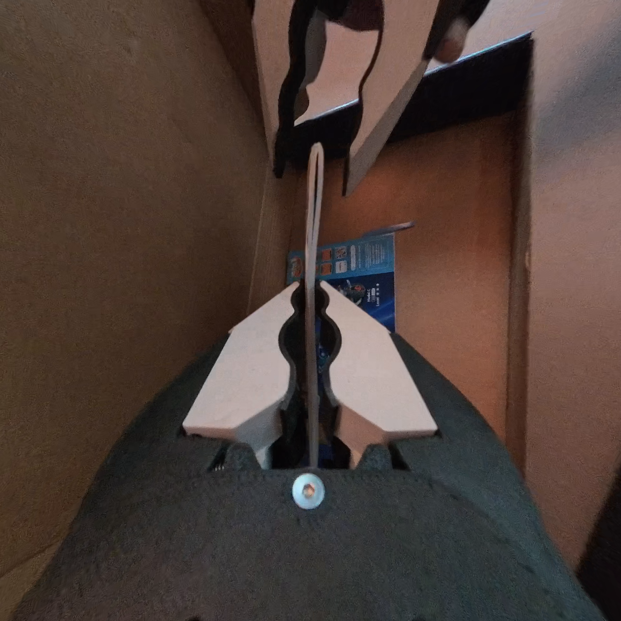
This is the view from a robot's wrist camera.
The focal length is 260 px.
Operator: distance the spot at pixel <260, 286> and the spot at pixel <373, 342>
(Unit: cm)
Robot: Approximately 19.6 cm.
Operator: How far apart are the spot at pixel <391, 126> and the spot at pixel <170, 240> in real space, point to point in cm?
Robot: Approximately 14.2 cm.
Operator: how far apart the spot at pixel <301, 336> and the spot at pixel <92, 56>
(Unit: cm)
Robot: Approximately 17.6 cm.
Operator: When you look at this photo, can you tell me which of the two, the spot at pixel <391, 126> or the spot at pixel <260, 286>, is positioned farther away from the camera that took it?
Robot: The spot at pixel <260, 286>.
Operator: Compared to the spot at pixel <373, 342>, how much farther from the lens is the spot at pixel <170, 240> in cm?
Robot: Approximately 7.6 cm.
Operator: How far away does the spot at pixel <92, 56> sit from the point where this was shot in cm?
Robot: Approximately 11.5 cm.
